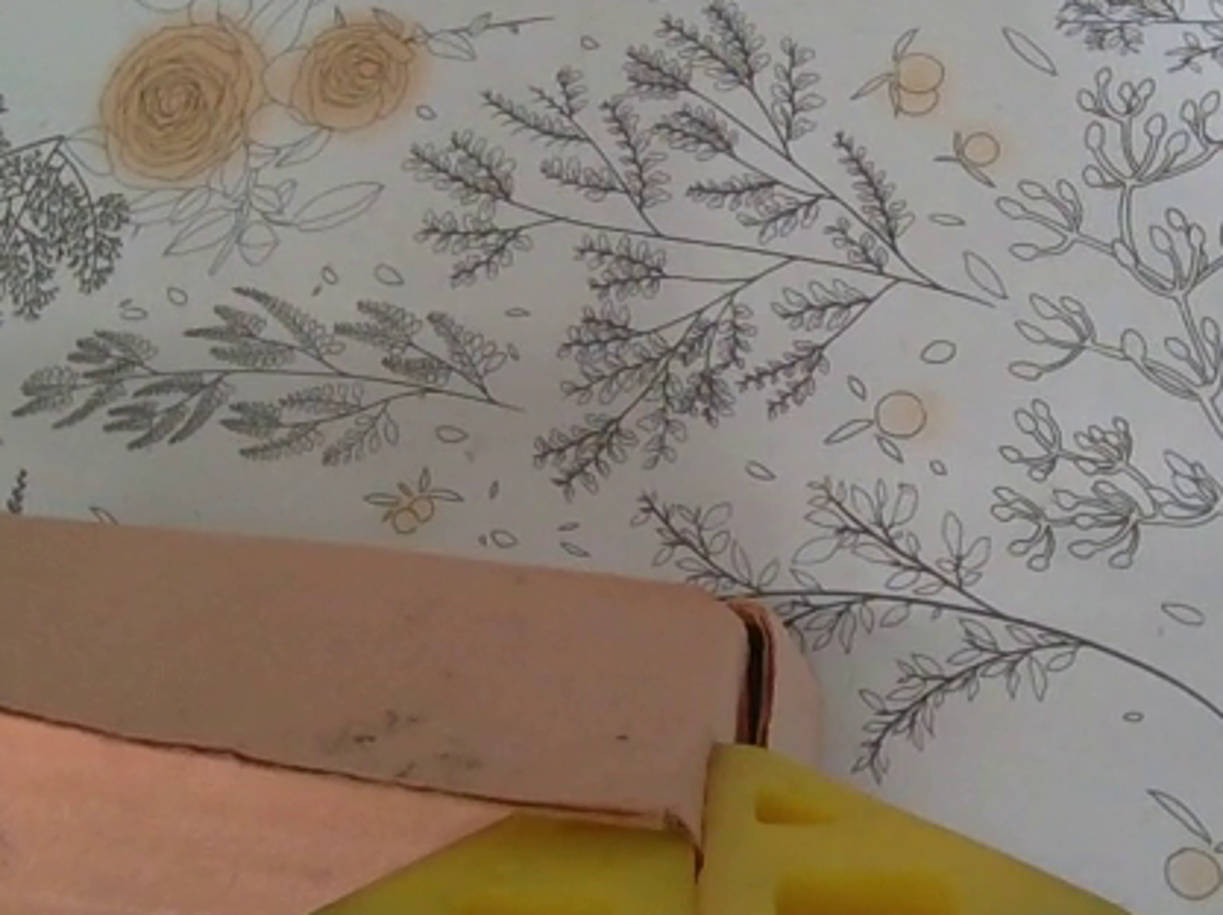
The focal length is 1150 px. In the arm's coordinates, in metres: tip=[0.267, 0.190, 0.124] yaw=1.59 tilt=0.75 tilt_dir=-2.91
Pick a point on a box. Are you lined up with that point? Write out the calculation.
Box: at (177, 634)
Spot straight below the gripper: (811, 767)
Offset right in the picture ~ -0.045 m
Offset up in the picture ~ 0.016 m
Picture right, in the arm's axes = (cos(yaw), sin(yaw)) = (cos(1.59), sin(1.59)) = (-0.019, 1.000)
Picture up, in the arm's axes = (-sin(yaw), cos(yaw)) = (-1.000, -0.019)
Move = offset right * picture right + offset up * picture up = -0.045 * (-0.019, 1.000) + 0.016 * (-1.000, -0.019) = (-0.015, -0.045) m
Target = tip + move = (0.267, 0.190) + (-0.015, -0.045) = (0.252, 0.145) m
Distance to move = sqrt((-0.015)**2 + (-0.045)**2) = 0.047 m
Lined up (within 0.02 m)? 0.047 >= 0.02, so no
